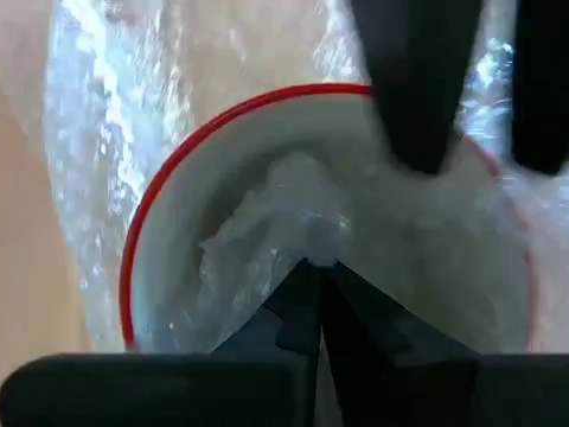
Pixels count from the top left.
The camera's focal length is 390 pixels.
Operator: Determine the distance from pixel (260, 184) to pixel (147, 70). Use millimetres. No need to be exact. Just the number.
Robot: 78
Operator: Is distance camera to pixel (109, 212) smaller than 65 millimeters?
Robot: No
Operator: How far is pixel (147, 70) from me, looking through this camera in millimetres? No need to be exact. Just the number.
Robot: 154
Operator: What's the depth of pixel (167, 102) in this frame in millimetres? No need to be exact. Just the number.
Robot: 154
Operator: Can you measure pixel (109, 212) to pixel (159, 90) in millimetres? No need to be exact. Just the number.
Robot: 52
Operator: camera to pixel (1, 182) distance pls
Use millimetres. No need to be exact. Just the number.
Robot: 153
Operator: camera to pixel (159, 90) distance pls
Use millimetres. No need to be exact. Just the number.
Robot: 154
